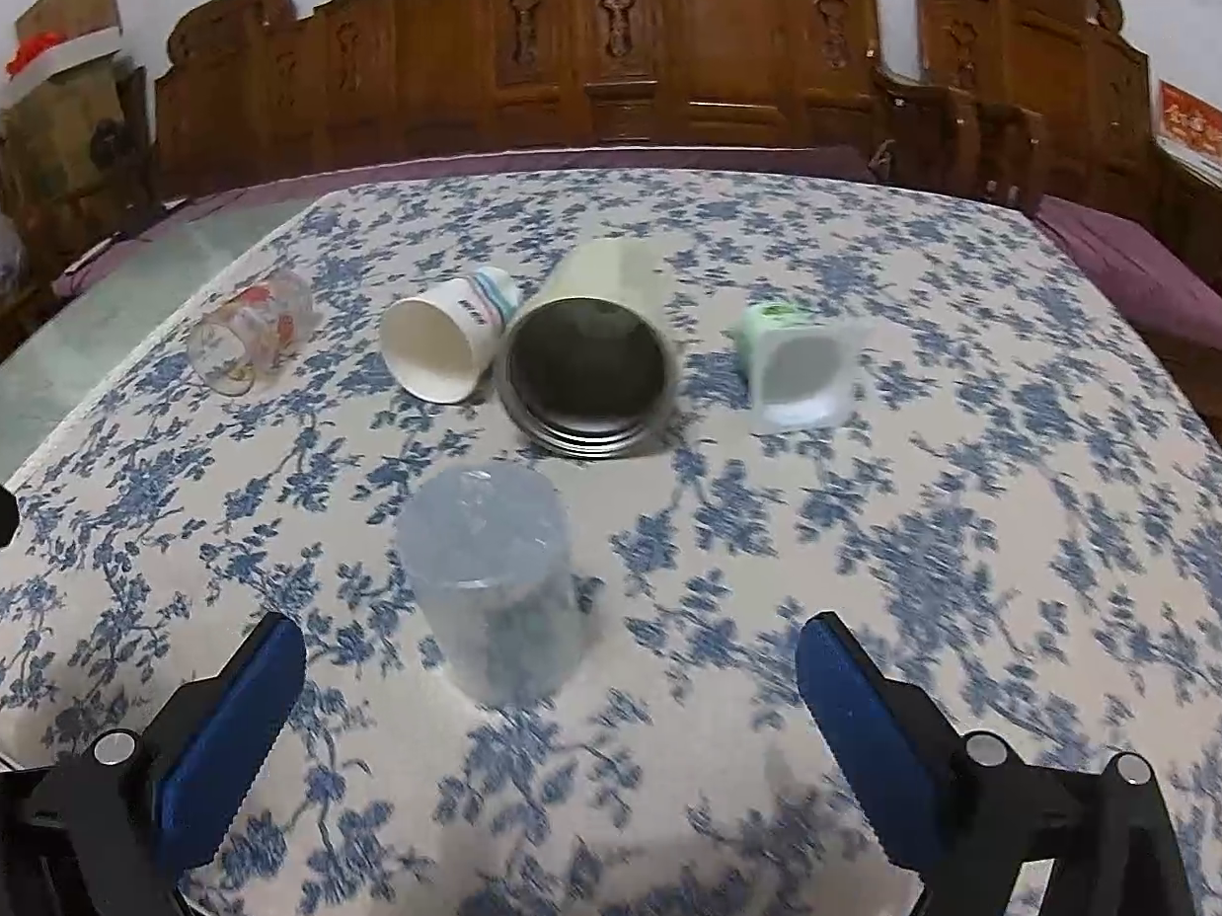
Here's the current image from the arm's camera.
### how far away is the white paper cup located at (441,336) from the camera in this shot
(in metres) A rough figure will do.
about 0.35 m

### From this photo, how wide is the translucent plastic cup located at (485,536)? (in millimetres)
about 49 mm

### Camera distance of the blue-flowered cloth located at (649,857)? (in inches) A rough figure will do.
about 7 in

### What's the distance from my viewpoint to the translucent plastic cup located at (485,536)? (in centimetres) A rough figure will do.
about 19 cm

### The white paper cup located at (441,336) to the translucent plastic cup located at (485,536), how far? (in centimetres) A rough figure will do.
about 20 cm

